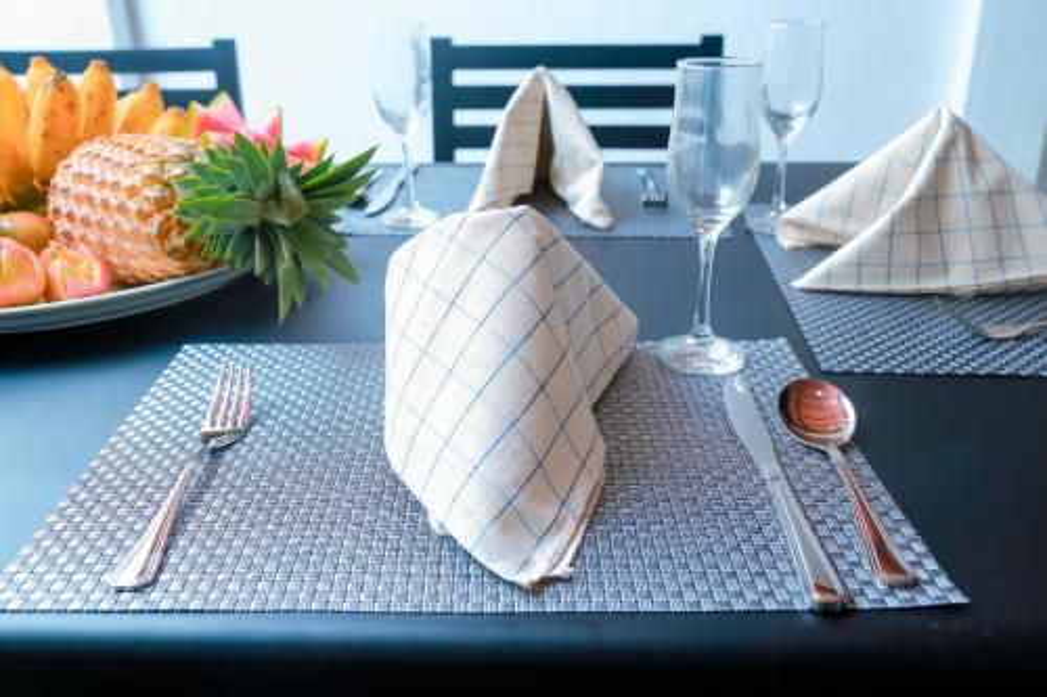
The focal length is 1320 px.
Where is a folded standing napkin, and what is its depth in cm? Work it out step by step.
Location: (499, 384)
Edge pixels: (486, 212), (520, 585)
Span in pixels = √((520 - 486)² + (585 - 212)²) = 375 px
Physical span ≈ 21.9 cm
Distance = focal length × physical span / span in pixels = 1320 × 21.9 / 375 = 77.1 cm
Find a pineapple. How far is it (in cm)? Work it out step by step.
Location: (204, 210)
Edge pixels: (49, 193), (333, 222)
Span in pixels = √((333 - 49)² + (222 - 193)²) = 285 px
Physical span ≈ 21.4 cm
Distance = focal length × physical span / span in pixels = 1320 × 21.4 / 285 = 99.1 cm
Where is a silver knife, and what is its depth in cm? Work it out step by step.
Location: (786, 501)
Edge pixels: (729, 377), (834, 612)
Span in pixels = √((834 - 729)² + (612 - 377)²) = 257 px
Physical span ≈ 14.2 cm
Distance = focal length × physical span / span in pixels = 1320 × 14.2 / 257 = 72.9 cm
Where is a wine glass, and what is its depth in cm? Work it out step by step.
Location: (713, 185)
Edge pixels: (700, 373), (721, 59)
Span in pixels = √((721 - 700)² + (373 - 59)²) = 315 px
Physical span ≈ 20.6 cm
Distance = focal length × physical span / span in pixels = 1320 × 20.6 / 315 = 86.3 cm
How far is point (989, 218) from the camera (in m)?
1.050
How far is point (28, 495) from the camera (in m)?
0.777
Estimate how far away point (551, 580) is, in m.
0.709
